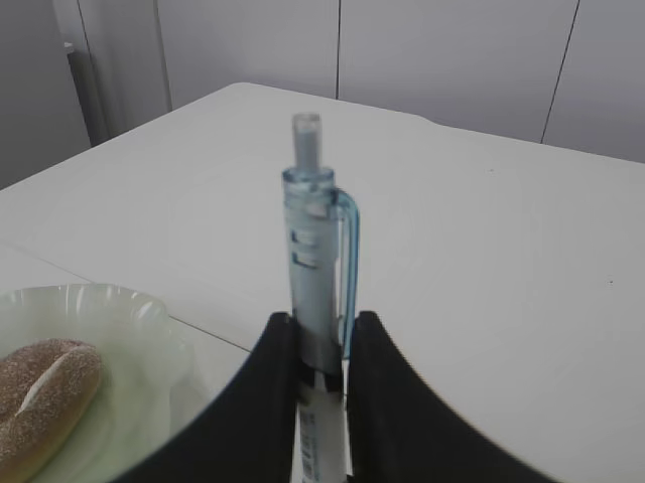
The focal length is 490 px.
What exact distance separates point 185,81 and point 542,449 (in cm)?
108.2

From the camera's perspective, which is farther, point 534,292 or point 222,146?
point 222,146

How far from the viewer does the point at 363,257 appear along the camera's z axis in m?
0.544

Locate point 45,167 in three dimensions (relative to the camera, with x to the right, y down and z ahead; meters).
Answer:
(-0.720, -0.144, 1.288)

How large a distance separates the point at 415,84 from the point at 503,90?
0.155 m

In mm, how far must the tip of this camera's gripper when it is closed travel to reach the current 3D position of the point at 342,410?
24

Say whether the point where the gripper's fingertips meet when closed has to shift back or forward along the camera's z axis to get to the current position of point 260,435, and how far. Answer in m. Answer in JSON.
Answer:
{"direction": "back", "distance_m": 0.051}

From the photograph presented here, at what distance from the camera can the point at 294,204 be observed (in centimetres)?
10.5

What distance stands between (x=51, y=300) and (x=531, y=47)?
758mm

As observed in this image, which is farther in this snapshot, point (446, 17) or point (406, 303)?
point (446, 17)

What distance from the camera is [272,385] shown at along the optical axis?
84 mm

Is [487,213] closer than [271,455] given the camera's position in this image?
No

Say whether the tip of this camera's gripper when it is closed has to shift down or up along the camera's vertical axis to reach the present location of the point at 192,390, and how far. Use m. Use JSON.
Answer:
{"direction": "down", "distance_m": 0.109}

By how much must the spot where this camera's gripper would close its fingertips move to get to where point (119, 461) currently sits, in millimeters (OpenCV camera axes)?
(-140, 139, 223)

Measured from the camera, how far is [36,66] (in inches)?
47.00

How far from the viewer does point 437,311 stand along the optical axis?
0.472 meters

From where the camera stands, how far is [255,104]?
3.129 feet

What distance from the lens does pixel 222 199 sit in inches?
25.56

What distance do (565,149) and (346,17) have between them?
44.9 centimetres

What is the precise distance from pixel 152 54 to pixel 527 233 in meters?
0.994

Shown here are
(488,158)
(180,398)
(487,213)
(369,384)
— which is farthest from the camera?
(488,158)

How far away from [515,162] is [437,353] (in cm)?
41.3

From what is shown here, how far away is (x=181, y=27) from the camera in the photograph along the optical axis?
3.642 feet

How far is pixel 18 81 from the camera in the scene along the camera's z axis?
1.165 meters

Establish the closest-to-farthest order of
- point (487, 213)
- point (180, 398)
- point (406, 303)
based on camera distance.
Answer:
point (180, 398)
point (406, 303)
point (487, 213)

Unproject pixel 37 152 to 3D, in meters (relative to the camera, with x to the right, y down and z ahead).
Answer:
(-0.722, -0.178, 1.256)

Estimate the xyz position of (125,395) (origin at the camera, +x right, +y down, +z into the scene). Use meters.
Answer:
(-0.155, 0.135, 0.389)
